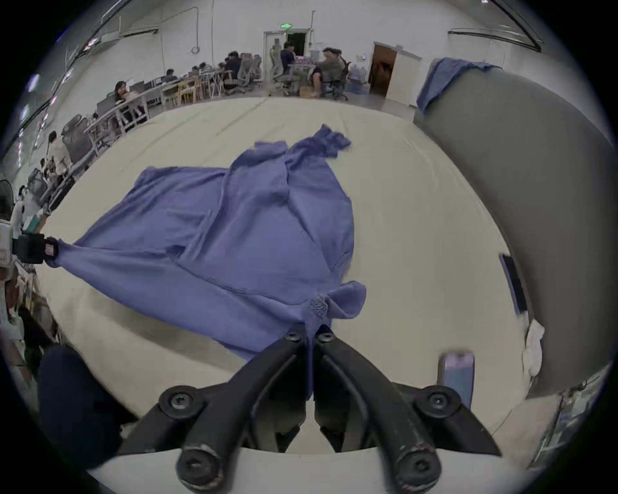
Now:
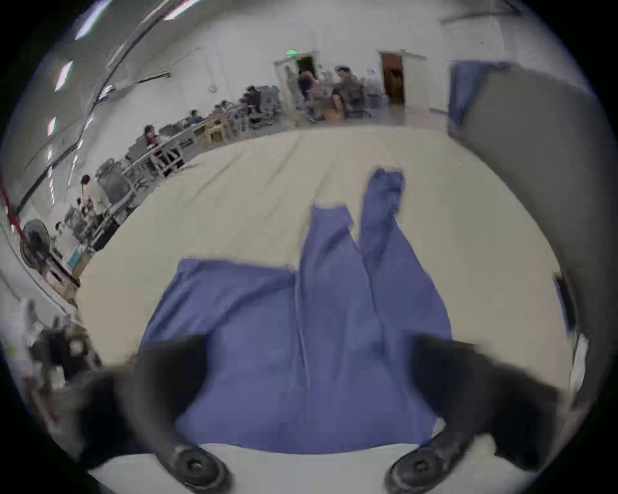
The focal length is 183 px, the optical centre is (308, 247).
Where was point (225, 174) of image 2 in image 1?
[182, 127]
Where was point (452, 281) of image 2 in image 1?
[370, 226]
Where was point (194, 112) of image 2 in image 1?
[170, 71]
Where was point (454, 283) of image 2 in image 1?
[373, 228]
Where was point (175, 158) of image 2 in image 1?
[139, 115]
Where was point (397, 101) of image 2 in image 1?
[380, 92]
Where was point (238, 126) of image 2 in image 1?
[211, 90]
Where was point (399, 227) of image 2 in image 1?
[326, 175]
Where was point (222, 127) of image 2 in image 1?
[195, 90]
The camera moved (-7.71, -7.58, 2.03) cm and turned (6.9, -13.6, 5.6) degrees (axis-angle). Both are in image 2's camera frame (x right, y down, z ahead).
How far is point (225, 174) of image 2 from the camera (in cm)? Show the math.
Same point in image 1: (182, 127)
Lens distortion: too large to triangulate
Depth ≈ 72.7 cm
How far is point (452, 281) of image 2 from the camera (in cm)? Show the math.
Same point in image 1: (370, 226)
Lens distortion: too large to triangulate
Depth ≈ 25.4 cm
